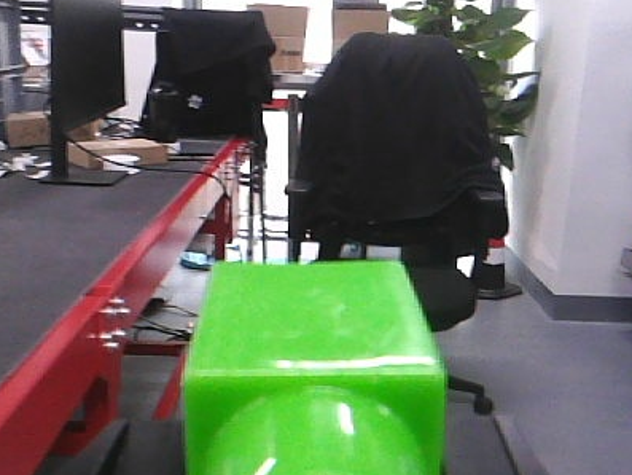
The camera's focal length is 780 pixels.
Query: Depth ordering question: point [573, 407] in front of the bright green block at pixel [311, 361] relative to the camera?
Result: No
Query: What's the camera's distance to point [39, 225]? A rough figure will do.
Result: Roughly 144 centimetres
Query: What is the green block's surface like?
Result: It is smooth and glossy, with bright reflections.
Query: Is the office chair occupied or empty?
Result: The office chair is empty.
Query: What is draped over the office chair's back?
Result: A black cloth or garment
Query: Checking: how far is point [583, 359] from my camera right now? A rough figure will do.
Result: Roughly 267 centimetres
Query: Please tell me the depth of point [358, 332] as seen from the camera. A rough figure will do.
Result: Roughly 9 centimetres
